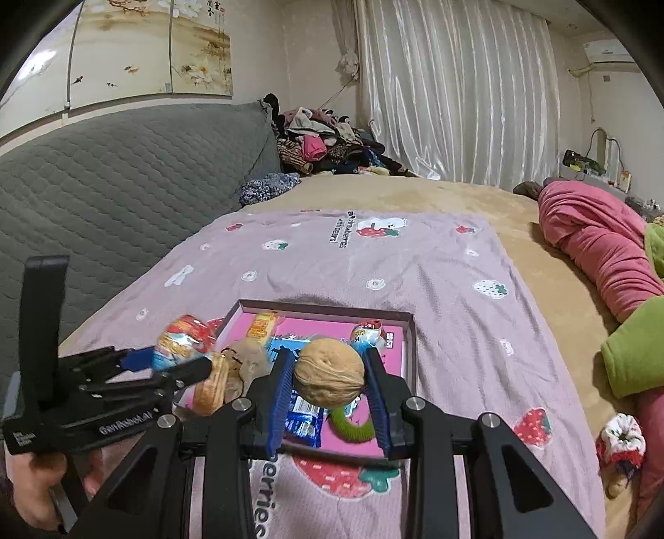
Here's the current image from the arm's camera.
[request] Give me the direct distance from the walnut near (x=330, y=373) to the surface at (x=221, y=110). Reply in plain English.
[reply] The distance from the walnut near (x=330, y=373) to the surface at (x=221, y=110) is 150.4 cm.
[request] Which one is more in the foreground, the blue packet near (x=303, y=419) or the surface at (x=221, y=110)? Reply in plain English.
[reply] From the camera's viewpoint, the closer of the blue packet near (x=303, y=419) and the surface at (x=221, y=110) is the blue packet near (x=303, y=419).
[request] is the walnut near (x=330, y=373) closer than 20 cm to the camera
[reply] yes
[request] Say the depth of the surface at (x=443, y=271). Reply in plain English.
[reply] The surface at (x=443, y=271) is at a depth of 49.5 cm.
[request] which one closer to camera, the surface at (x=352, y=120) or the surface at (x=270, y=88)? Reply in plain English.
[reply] Weighing the surface at (x=352, y=120) against the surface at (x=270, y=88) for camera distance, the nearer is the surface at (x=270, y=88).
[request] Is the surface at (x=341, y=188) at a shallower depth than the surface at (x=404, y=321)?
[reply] no
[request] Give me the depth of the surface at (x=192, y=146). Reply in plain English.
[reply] The surface at (x=192, y=146) sits 84.7 cm from the camera.
